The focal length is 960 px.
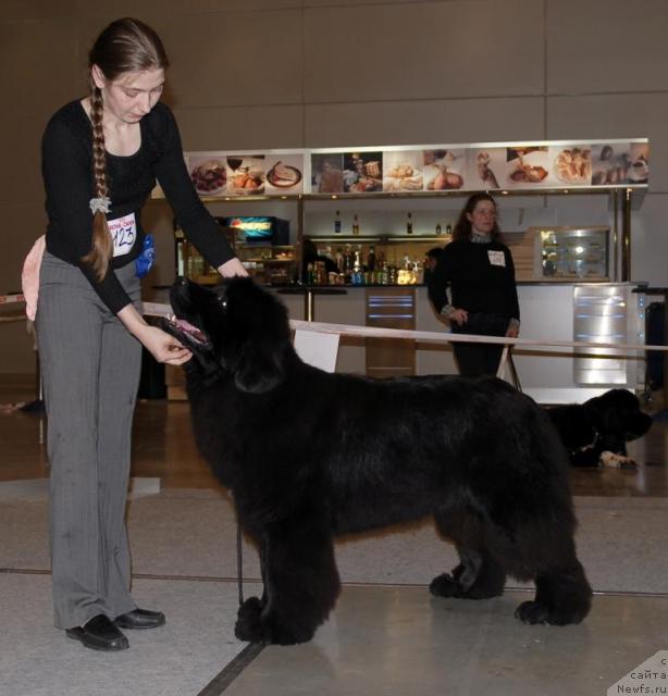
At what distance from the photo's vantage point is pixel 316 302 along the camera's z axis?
1126cm

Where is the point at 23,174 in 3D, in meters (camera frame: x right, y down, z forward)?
(-4.88, -2.73, 15.03)

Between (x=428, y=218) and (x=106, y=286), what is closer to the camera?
(x=106, y=286)

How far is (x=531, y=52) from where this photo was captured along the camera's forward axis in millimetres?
13461

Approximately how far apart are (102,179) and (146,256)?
1.32ft

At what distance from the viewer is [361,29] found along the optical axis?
13.8 m

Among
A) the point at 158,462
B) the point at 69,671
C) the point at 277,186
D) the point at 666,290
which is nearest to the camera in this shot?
the point at 69,671

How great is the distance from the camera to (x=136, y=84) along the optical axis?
269 centimetres

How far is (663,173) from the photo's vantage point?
13.3 metres

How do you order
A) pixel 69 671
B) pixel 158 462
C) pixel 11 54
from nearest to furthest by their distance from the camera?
pixel 69 671 < pixel 158 462 < pixel 11 54

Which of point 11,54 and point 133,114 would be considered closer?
point 133,114

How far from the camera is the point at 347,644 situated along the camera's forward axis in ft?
9.50

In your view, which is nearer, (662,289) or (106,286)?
(106,286)

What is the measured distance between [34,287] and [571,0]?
12152 millimetres

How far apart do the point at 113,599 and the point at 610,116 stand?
1196 centimetres

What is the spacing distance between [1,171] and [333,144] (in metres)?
5.37

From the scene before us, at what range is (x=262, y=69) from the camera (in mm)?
14203

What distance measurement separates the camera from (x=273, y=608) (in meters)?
2.86

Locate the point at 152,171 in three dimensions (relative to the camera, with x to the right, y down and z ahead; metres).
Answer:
(-0.57, -0.56, 3.03)

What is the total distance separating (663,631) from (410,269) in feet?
34.9

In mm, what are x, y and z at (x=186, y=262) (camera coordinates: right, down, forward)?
(-2047, -1186, 13273)

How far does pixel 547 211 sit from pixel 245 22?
5.27m

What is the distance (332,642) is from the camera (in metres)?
2.91
